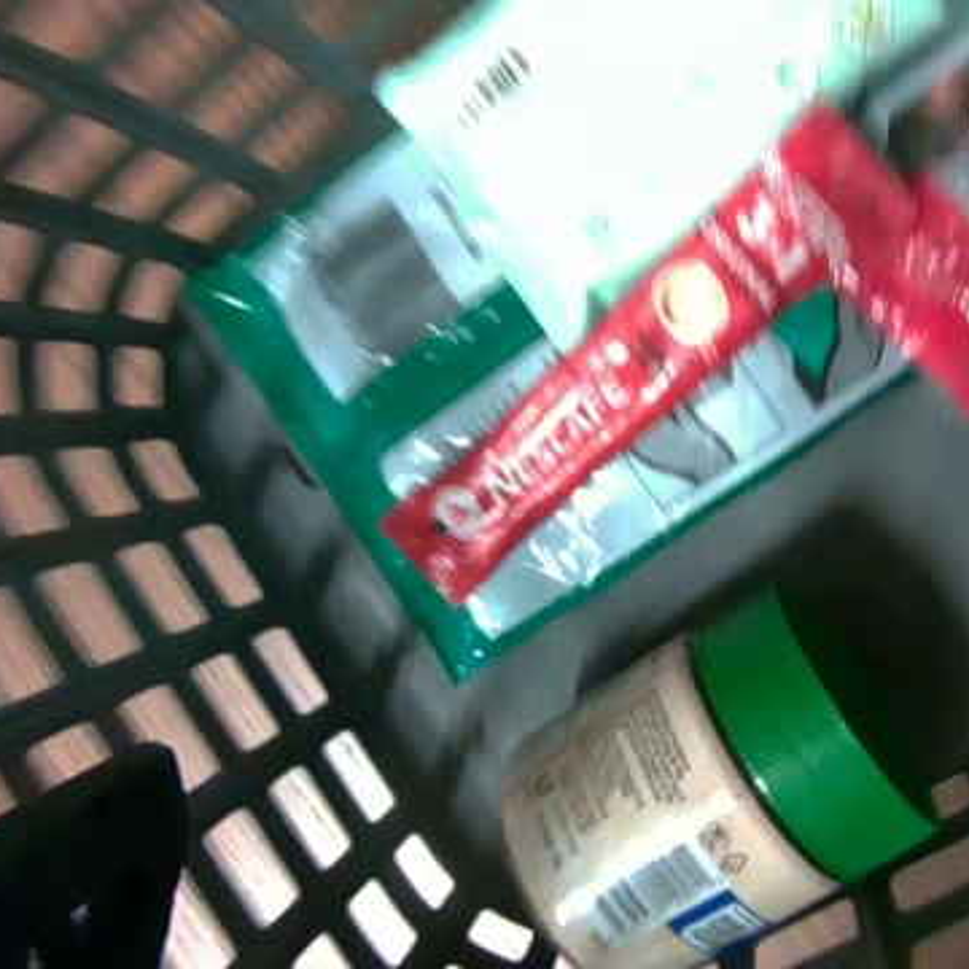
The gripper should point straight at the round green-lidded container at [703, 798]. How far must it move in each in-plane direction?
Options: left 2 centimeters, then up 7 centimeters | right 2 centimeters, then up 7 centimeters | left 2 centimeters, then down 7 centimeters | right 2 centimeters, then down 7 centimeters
right 2 centimeters, then down 7 centimeters
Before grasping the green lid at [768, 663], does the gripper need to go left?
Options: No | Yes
No
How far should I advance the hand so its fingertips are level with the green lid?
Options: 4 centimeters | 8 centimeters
8 centimeters
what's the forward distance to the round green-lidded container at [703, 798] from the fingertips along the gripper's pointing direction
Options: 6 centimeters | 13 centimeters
6 centimeters
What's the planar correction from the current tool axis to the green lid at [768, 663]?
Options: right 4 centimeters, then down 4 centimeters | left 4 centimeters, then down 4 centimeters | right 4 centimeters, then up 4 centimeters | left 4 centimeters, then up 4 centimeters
right 4 centimeters, then down 4 centimeters
